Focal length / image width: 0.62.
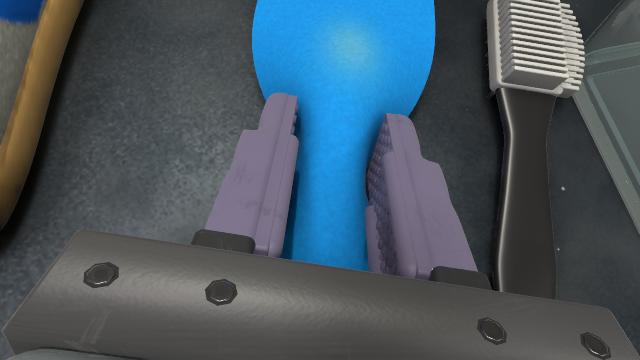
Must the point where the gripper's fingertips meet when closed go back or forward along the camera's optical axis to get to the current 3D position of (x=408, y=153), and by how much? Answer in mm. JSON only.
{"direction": "back", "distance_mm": 29}

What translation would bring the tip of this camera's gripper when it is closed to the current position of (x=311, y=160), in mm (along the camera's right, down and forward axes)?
(-8, 10, -19)

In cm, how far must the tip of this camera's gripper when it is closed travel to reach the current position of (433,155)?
5.3

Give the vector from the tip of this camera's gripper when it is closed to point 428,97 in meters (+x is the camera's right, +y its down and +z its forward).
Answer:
(0.046, -0.022, 0.036)

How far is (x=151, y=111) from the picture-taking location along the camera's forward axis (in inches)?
6.68

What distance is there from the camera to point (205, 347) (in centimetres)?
5.3

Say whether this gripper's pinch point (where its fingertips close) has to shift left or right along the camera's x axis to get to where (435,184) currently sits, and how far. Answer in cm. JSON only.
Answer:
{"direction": "right", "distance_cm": 2.7}

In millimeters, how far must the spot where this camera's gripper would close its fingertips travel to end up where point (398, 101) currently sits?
29

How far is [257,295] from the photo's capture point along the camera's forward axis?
61mm

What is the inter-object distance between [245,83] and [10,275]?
11.6 cm

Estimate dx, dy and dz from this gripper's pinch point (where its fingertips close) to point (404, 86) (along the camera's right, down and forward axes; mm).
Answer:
(28, -21, 6)

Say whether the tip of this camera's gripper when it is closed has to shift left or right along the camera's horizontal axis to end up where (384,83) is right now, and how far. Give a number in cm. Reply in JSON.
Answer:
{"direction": "right", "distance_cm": 1.9}

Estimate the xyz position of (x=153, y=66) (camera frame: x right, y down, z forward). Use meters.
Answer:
(-0.073, -0.050, 0.176)

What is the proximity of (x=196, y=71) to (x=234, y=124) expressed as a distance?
0.031m

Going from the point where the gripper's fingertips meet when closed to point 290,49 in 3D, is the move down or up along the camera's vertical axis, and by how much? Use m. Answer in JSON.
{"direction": "up", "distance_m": 0.035}

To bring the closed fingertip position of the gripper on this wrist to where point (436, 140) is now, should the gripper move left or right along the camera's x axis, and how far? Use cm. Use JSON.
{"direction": "right", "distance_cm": 4.8}

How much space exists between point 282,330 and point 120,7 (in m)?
0.182

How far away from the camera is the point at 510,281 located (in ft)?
0.518

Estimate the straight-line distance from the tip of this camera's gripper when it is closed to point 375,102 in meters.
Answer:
0.020

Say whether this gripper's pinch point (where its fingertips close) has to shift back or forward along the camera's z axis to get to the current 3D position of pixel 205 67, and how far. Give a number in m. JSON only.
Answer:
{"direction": "forward", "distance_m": 0.027}
